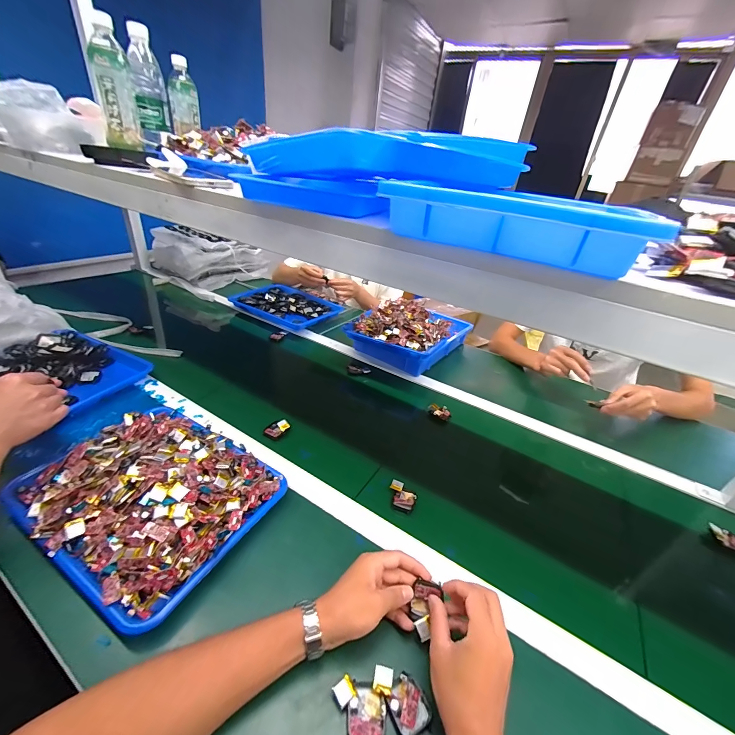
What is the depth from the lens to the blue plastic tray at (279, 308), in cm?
118.1
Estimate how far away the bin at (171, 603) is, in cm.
49.0
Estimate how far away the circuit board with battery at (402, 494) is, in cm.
56.4
